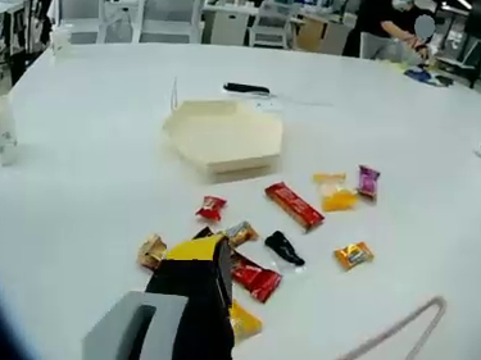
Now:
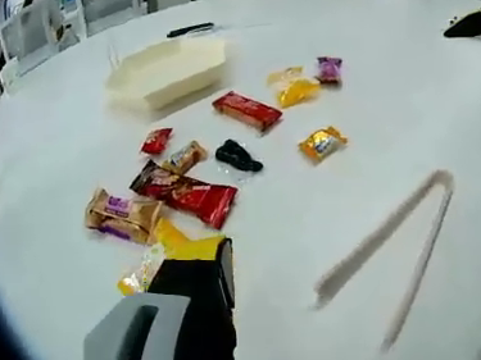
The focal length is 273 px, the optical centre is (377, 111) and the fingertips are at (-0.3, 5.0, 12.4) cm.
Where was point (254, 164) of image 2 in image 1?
[298, 260]
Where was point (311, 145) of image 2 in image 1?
[344, 255]
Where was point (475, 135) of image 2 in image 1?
[474, 268]
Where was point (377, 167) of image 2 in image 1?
[392, 283]
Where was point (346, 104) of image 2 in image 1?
[378, 219]
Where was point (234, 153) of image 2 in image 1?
[282, 244]
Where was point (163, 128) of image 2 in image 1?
[219, 198]
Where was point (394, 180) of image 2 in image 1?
[402, 296]
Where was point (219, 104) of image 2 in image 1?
[271, 192]
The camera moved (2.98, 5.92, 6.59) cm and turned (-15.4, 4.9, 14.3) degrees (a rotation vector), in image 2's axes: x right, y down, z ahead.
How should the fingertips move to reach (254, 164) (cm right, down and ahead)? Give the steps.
In image 1: (298, 260)
Lens distortion: too large to triangulate
Estimated depth ≈ 20.5 cm
Right of the camera ≈ -10.1 cm
Down from the camera ≈ 4.4 cm
Offset = (right, down, depth) − fingertips = (-10.1, 4.4, 20.5) − (-0.3, 5.0, 12.4) = (-9.8, -0.6, 8.1) cm
If I closed now, would that point be between the fingertips? no
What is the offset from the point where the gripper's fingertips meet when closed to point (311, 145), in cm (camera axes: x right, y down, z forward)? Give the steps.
In image 1: (344, 255)
Lens distortion: too large to triangulate
Estimated depth ≈ 23.4 cm
Right of the camera ≈ -5.8 cm
Down from the camera ≈ 3.0 cm
Offset = (right, down, depth) − fingertips = (-5.8, 3.0, 23.4) − (-0.3, 5.0, 12.4) = (-5.5, -2.0, 11.0) cm
If I closed now, would that point be between the fingertips? no
